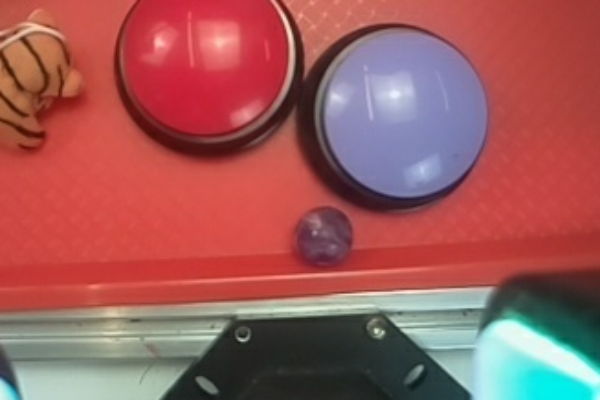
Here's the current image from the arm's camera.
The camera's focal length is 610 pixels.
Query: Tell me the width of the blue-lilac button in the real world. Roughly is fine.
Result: ~0.08 metres.
